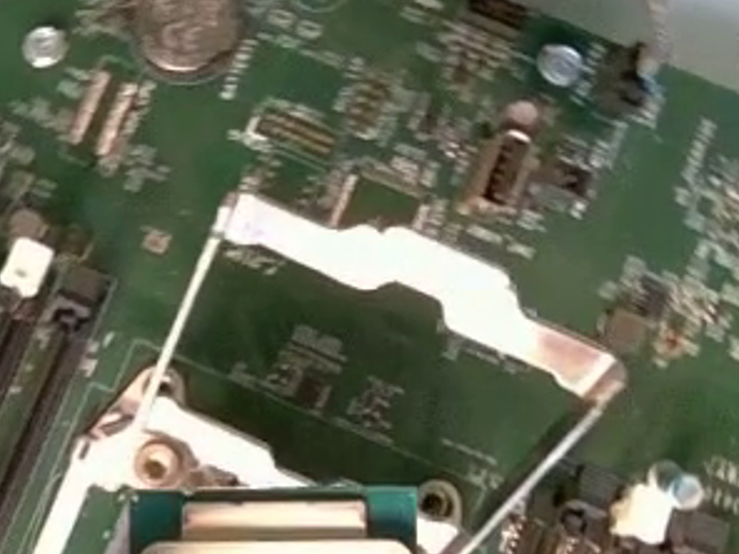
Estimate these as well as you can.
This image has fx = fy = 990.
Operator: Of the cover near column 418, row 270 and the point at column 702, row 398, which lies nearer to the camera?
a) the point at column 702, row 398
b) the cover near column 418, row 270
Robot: b
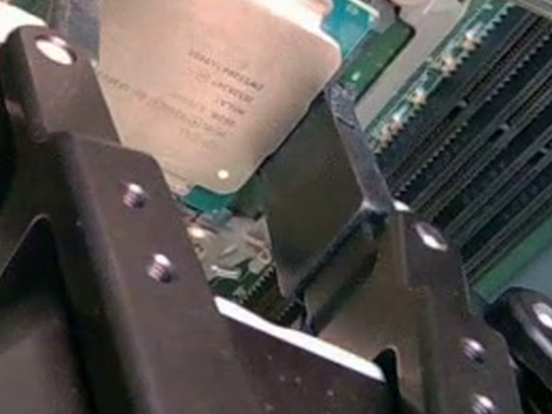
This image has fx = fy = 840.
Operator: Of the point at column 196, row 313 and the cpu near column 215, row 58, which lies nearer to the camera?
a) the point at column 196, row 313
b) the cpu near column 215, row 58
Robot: a
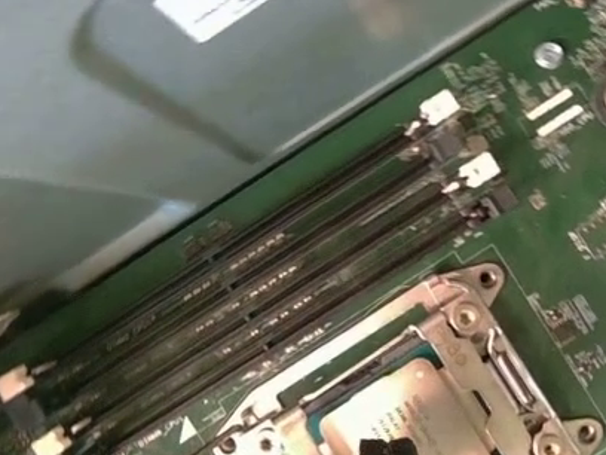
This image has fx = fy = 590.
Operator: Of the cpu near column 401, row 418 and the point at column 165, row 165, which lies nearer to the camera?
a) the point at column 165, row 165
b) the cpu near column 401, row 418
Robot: a
